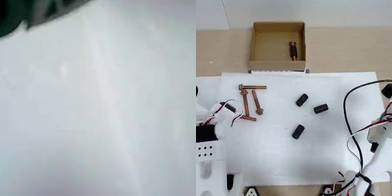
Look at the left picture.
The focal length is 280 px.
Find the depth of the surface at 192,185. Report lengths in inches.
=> 8.9 in.
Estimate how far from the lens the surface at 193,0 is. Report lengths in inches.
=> 6.9 in.
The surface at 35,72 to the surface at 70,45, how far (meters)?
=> 0.034 m.
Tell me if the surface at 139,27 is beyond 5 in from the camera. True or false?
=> True.
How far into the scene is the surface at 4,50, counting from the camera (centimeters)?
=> 20.5 cm.
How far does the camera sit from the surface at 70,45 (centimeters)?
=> 19.7 cm.
